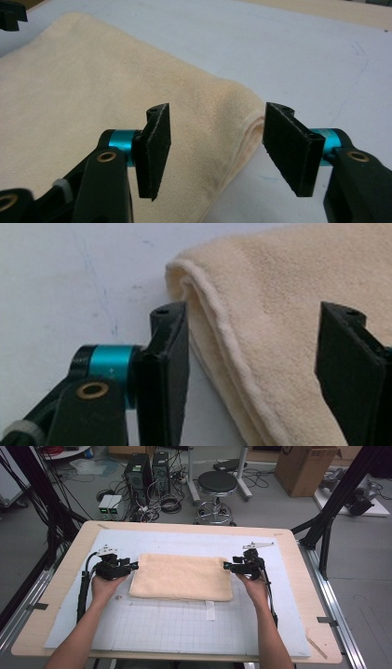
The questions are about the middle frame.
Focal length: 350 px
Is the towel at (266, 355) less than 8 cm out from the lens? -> nope
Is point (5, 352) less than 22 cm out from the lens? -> yep
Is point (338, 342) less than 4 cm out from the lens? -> nope
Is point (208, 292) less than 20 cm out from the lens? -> yep
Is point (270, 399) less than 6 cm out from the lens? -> nope
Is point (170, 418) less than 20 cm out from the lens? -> yep
